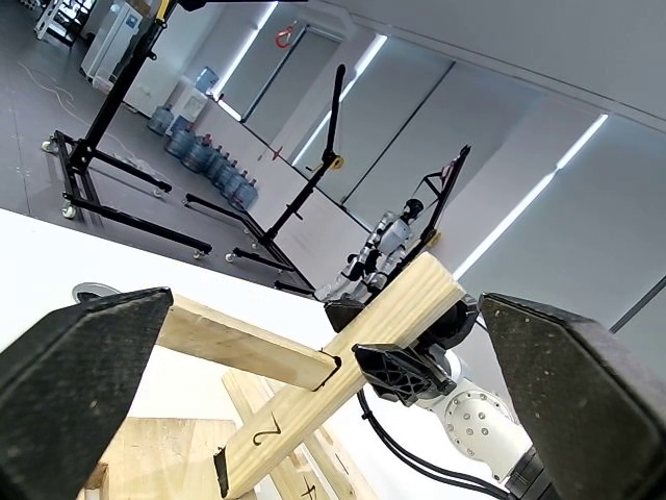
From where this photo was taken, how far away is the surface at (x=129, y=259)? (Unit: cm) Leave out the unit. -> 43.0
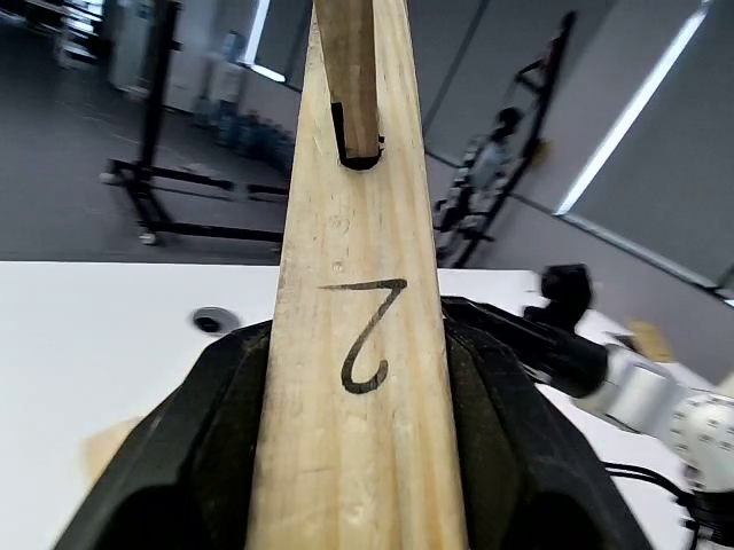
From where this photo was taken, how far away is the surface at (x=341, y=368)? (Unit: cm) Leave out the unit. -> 7.5
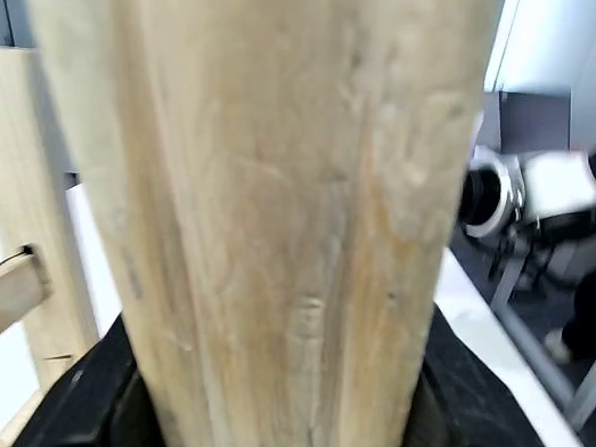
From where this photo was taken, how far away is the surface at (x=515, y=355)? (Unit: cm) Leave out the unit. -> 32.7
